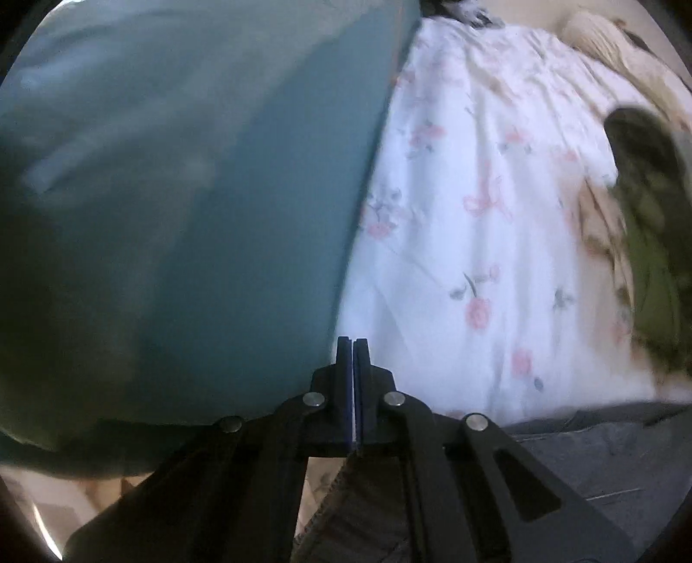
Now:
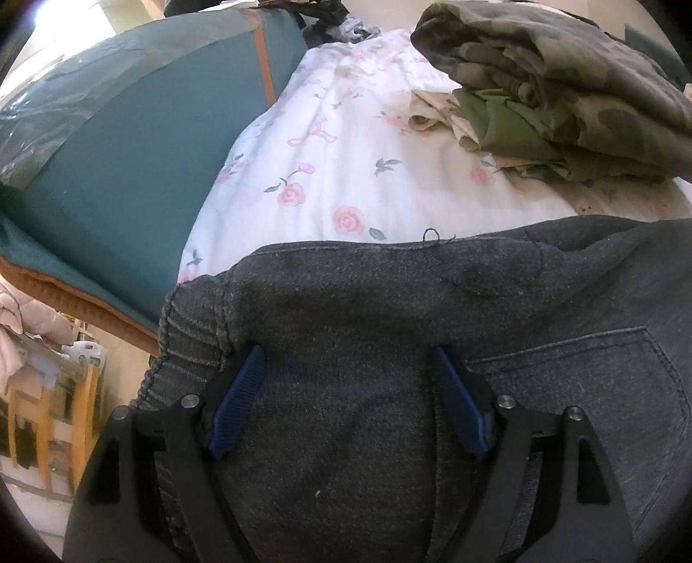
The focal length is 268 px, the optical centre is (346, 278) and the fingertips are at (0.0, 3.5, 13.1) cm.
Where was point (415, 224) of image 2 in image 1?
[565, 381]
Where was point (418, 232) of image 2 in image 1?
[565, 389]
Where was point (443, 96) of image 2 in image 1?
[612, 206]
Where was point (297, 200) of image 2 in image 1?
[487, 326]
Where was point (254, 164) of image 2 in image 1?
[429, 232]
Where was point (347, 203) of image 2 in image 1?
[526, 343]
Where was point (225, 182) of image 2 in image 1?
[384, 241]
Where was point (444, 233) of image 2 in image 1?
[579, 392]
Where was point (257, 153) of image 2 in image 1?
[430, 211]
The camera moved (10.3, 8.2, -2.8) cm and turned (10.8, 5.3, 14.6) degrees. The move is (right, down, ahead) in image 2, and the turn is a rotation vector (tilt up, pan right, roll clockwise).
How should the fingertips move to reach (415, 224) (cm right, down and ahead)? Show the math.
Match in image 1: (565, 381)
Lens distortion: too large to triangulate
Estimated depth: about 14.8 cm
Right of the camera: about 4.0 cm
Down from the camera: about -3.0 cm
From the fingertips = (right, down, depth) - fingertips = (4.0, -3.0, 14.8) - (0.0, 3.5, 13.1) = (4.0, -6.5, 1.7) cm
If I closed now, would that point be between the fingertips? no
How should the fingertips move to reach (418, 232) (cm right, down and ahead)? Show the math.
Match in image 1: (565, 389)
Lens distortion: too large to triangulate
Estimated depth: about 14.6 cm
Right of the camera: about 4.1 cm
Down from the camera: about -2.6 cm
From the fingertips = (right, down, depth) - fingertips = (4.1, -2.6, 14.6) - (0.0, 3.5, 13.1) = (4.1, -6.1, 1.5) cm
If I closed now, would that point be between the fingertips? no
